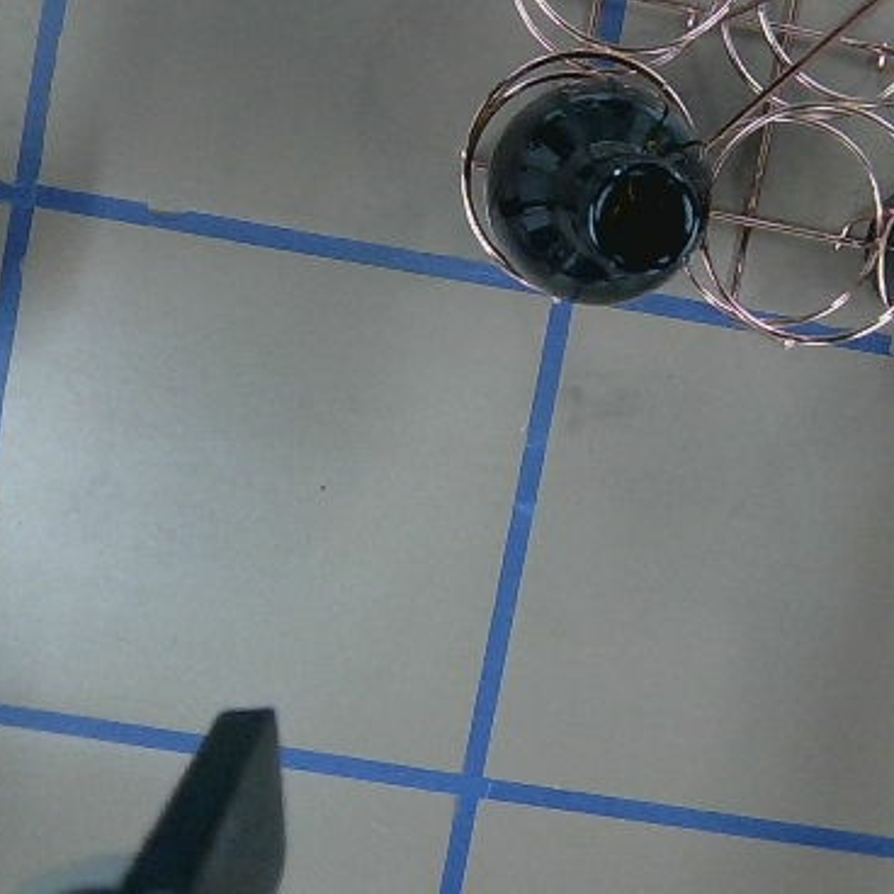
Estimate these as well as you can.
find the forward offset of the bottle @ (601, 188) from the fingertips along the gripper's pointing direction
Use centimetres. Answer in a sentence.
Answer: Counting only the direction the gripper points, the bottle @ (601, 188) is ahead of the jaw tips by 10.4 centimetres.
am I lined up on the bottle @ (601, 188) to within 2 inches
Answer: No
